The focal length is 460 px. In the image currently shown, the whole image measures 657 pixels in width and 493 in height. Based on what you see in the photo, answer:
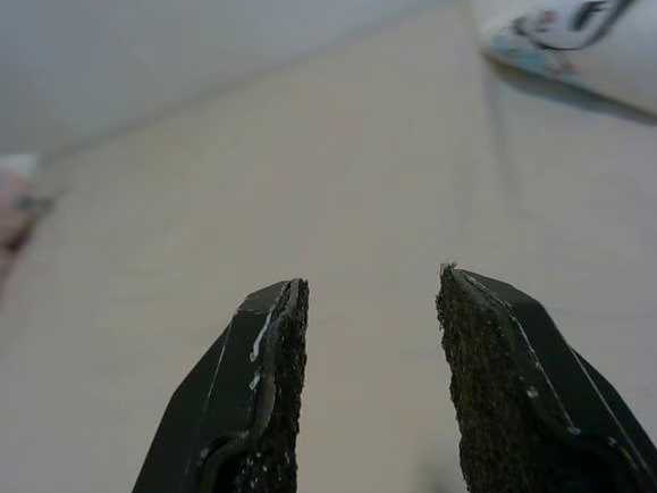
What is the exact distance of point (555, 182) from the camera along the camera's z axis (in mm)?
350

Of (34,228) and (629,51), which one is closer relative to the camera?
(629,51)

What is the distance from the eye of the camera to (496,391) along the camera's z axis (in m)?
0.073

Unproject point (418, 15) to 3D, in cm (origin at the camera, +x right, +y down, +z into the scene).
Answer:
(15.2, -39.2, 78.0)

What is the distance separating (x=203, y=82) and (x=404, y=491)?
84.6cm

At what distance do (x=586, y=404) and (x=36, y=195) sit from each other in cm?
99.9

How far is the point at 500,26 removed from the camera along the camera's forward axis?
476 mm

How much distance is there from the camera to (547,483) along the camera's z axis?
61 mm

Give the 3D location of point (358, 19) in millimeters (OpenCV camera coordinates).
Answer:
(52, -401, 816)

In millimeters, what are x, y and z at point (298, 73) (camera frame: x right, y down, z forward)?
(-52, -300, 801)

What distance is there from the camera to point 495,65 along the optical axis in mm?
505

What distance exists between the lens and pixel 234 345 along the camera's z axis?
0.074 m

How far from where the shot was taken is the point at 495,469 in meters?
0.074

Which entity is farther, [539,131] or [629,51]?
[539,131]

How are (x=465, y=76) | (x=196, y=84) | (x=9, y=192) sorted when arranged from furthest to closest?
(x=196, y=84) > (x=9, y=192) > (x=465, y=76)

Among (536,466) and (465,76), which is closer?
(536,466)

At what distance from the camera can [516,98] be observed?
448 mm

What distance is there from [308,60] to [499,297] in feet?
2.701

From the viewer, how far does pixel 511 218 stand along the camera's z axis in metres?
0.344

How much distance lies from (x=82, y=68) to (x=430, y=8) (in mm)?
660

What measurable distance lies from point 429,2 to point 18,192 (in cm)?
76.1

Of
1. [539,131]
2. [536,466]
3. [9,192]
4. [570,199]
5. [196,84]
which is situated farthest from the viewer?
[196,84]

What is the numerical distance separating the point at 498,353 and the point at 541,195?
12.23 inches
